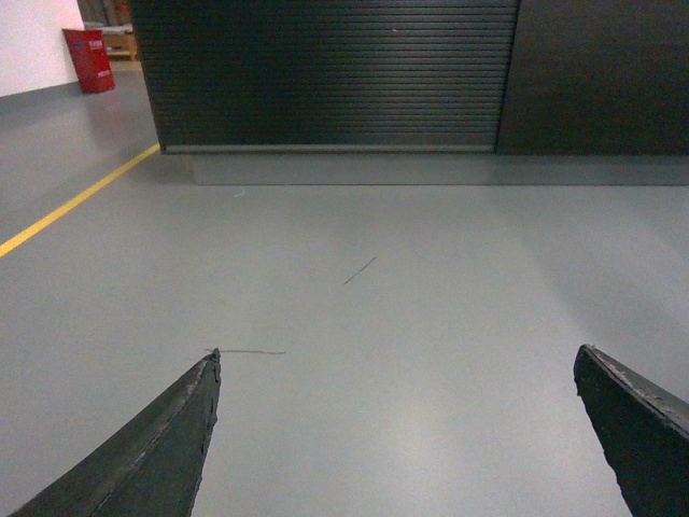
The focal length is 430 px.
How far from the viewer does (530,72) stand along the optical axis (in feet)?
5.131

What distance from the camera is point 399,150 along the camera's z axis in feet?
5.671

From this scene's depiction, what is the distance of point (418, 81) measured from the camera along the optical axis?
160.1 centimetres

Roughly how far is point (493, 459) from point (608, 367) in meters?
0.730

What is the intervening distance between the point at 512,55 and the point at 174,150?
1344 mm

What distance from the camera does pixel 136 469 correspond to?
0.067 meters

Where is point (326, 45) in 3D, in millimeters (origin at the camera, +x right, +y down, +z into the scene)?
(-94, -795, 1548)

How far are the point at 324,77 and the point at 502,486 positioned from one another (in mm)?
1435

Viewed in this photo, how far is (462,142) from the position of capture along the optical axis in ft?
5.602

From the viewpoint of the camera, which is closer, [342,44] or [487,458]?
[487,458]

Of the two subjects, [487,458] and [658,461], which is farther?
[487,458]

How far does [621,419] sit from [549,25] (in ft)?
5.793

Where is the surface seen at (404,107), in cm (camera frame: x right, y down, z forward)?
(19.5, -61.0, 164.7)

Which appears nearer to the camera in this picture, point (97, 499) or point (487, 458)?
point (97, 499)

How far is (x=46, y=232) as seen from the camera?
58.48 inches

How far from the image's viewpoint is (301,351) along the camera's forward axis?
0.969m

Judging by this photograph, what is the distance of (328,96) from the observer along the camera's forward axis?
5.368 feet

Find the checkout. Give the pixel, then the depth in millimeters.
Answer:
(323, 69), 1588 millimeters
